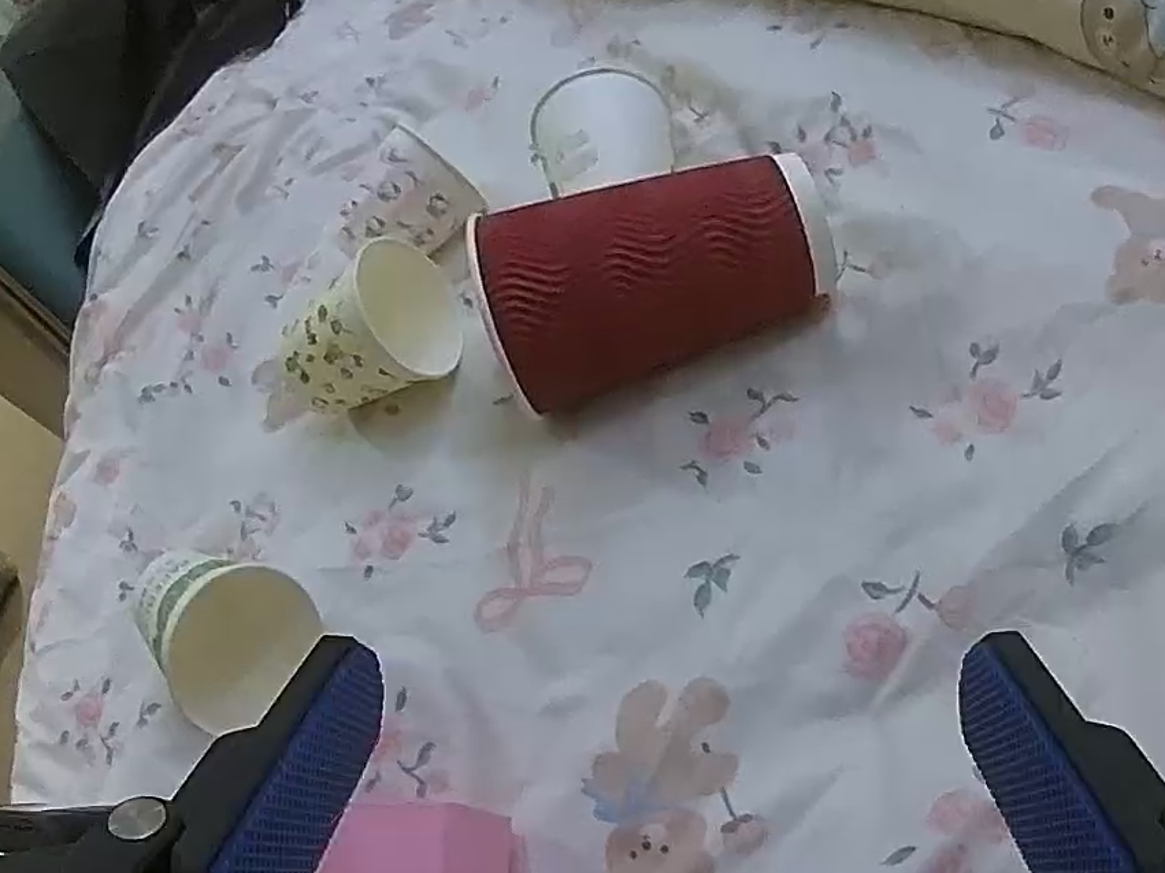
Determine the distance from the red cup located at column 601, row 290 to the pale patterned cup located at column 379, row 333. 109 mm
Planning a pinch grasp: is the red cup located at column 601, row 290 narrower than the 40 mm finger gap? No
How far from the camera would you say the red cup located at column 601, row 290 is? 294 mm
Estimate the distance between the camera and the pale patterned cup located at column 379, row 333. 340 mm
